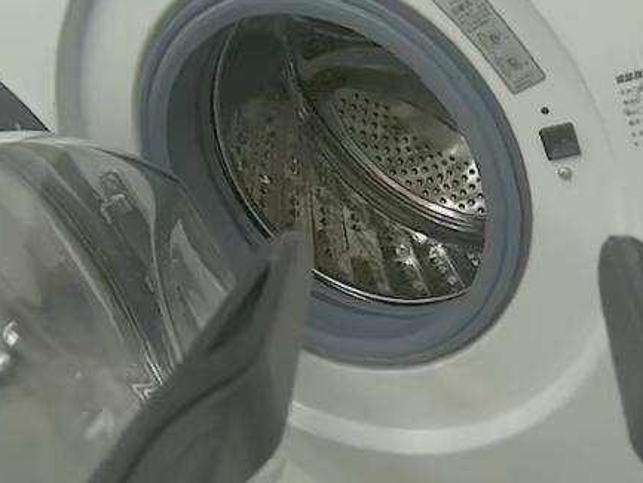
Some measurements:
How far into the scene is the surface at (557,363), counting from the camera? 533 millimeters.
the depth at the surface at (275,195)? 867 millimeters.
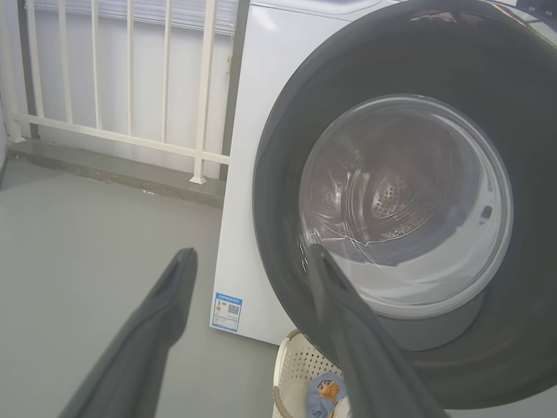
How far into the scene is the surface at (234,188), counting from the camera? 574 millimeters.
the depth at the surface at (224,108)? 1451 millimeters.
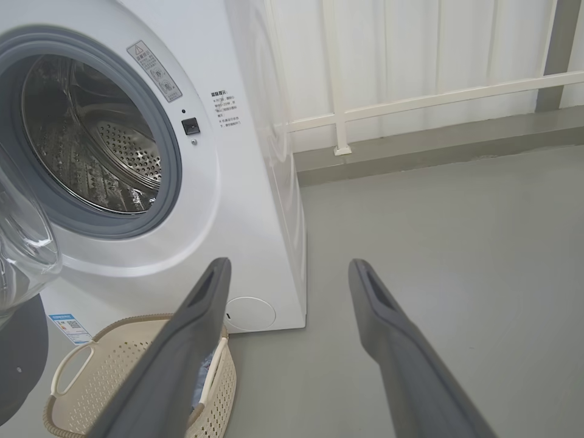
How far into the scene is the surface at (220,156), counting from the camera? 450 millimeters.
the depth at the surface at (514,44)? 1174 millimeters.
